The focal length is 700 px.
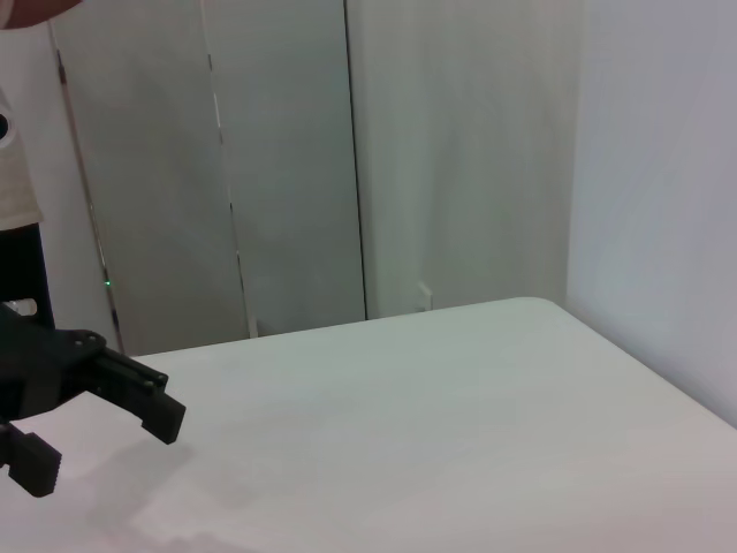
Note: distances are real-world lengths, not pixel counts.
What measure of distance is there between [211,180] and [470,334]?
4.606 ft

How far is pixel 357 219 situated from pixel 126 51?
0.739 metres

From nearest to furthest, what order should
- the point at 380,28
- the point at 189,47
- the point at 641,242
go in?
the point at 641,242, the point at 380,28, the point at 189,47

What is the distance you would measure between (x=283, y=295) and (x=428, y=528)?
166.3 centimetres

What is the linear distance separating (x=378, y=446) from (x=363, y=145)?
54.08 inches

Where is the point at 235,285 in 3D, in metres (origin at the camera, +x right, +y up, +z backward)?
(-0.414, -0.020, -2.051)

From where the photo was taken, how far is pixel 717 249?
0.518 meters

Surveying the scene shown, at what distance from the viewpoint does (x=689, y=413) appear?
1.787 ft

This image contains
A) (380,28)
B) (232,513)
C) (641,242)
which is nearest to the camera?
(232,513)

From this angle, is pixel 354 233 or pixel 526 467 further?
pixel 354 233

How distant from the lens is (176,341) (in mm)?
2104

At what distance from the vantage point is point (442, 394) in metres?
0.581

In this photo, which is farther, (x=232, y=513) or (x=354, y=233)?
(x=354, y=233)

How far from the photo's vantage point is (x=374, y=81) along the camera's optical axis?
1611 millimetres

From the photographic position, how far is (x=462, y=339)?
676mm

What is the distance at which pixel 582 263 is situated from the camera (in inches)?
27.50

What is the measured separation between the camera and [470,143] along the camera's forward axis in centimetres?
112.3

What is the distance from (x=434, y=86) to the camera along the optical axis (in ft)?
4.077

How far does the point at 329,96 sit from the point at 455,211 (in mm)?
764

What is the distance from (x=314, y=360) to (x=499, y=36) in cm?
57.6

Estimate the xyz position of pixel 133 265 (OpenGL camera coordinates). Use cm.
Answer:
(-69.7, 3.7, -200.9)

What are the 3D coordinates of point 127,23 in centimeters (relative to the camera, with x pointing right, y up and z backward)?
(-62.6, 64.0, -177.0)

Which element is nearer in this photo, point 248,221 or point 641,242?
point 641,242
